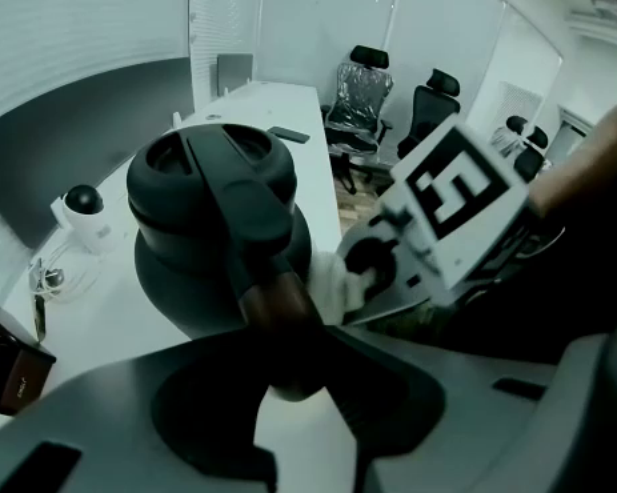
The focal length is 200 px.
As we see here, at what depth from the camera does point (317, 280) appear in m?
0.166

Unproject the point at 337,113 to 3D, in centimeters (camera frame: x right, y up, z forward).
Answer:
(30.0, 127.3, 170.0)

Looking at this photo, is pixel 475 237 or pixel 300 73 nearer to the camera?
pixel 475 237

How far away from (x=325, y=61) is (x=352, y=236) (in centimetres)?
214.7

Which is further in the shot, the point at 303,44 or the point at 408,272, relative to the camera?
the point at 303,44

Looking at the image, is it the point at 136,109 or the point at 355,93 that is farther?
the point at 355,93

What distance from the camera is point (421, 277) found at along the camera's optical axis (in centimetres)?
13.8

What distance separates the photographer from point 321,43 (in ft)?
4.402

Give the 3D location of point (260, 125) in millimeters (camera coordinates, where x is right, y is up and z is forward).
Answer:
(-183, 469, 686)

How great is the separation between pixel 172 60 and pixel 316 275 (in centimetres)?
86.1

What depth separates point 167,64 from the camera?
1.393 ft

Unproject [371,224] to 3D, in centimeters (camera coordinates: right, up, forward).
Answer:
(6.0, 2.0, 18.8)

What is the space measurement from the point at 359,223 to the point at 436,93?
2.094 m

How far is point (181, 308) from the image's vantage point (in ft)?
0.298

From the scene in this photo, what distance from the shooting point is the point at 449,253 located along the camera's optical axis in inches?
3.95

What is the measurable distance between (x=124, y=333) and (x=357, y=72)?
2.267 metres

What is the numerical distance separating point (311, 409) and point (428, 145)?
0.274m

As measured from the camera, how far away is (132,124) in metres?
0.393

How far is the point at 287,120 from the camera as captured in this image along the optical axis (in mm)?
772

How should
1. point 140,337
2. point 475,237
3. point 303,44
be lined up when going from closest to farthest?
1. point 475,237
2. point 140,337
3. point 303,44

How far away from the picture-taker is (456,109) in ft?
4.637

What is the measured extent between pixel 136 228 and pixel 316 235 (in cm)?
33.7

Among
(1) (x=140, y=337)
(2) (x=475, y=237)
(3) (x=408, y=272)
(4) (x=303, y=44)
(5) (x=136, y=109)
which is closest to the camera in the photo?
(2) (x=475, y=237)
